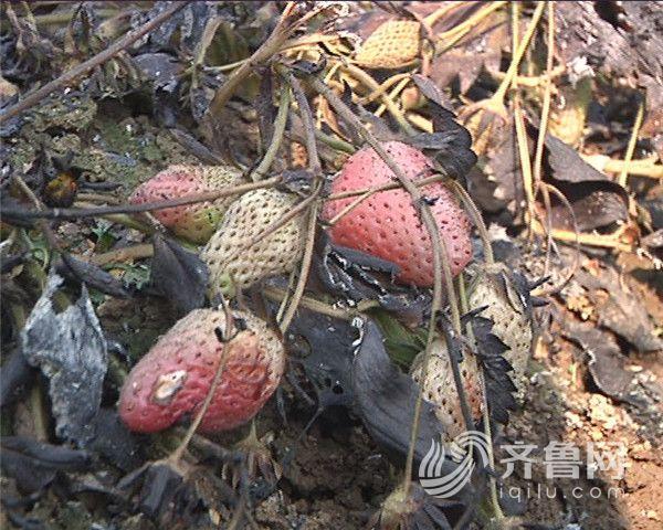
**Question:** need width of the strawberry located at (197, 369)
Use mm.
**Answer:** I'd put it at 27 millimetres.

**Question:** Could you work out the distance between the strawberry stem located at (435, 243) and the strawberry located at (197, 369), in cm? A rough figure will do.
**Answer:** roughly 7 centimetres

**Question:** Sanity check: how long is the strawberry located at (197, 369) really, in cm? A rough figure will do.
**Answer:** About 4 centimetres.

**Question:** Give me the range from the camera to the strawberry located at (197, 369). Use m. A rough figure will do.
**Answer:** I'd estimate 0.36 metres.

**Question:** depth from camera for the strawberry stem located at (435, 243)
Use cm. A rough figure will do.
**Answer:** I'd say 40 centimetres.

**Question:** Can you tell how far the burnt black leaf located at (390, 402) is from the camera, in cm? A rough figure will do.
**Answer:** 40 centimetres, roughly.

